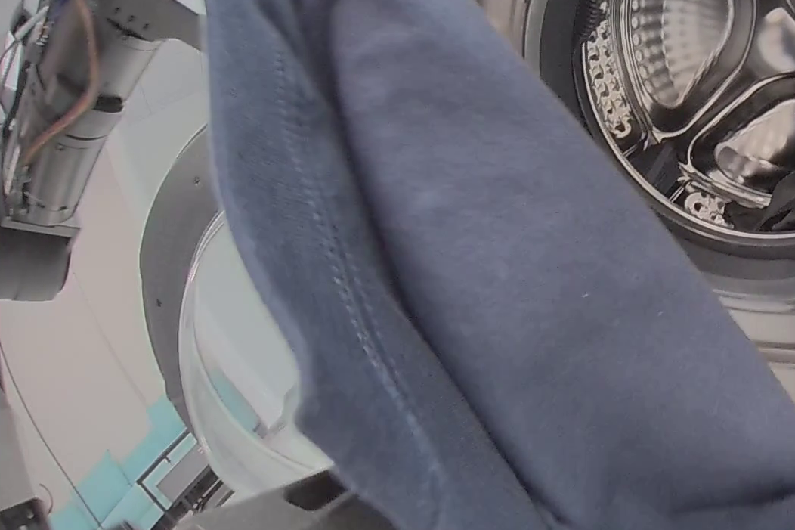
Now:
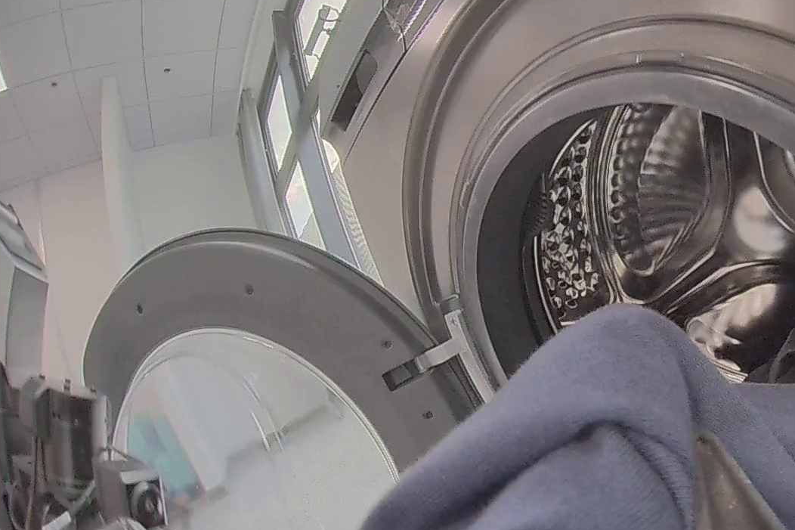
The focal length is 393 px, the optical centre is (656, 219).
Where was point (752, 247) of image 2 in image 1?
[776, 68]
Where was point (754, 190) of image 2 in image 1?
[775, 11]
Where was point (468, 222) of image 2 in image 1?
[530, 19]
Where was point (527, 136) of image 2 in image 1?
out of view
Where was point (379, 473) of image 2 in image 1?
hidden
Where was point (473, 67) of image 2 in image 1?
out of view
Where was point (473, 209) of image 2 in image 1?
[535, 4]
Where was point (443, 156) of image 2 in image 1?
out of view
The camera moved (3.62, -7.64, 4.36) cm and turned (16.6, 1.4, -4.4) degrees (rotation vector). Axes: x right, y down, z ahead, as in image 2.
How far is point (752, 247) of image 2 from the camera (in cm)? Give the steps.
In image 1: (776, 68)
Lens distortion: too large to triangulate
Depth ≈ 45.7 cm
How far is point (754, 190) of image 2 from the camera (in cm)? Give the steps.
In image 1: (775, 11)
Lens distortion: too large to triangulate
Depth ≈ 43.7 cm
